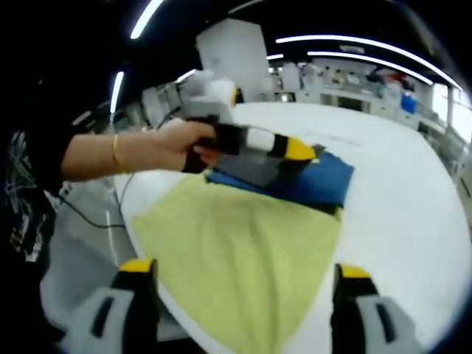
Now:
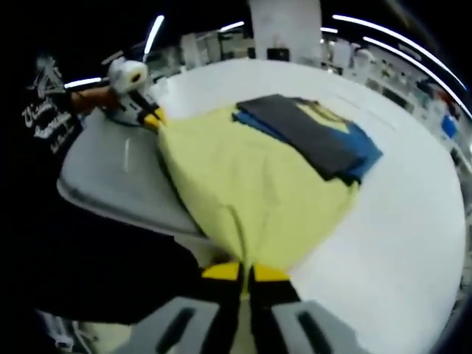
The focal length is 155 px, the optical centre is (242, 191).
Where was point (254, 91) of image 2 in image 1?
hidden
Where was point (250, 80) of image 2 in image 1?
hidden
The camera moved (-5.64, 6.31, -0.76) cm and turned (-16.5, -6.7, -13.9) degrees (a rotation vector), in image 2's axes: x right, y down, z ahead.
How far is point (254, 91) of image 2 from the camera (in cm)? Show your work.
Match in image 1: hidden, so can't triangulate
Depth ~ 44.7 cm
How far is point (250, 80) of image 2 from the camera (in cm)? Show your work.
Match in image 1: hidden, so can't triangulate
Depth ~ 55.9 cm
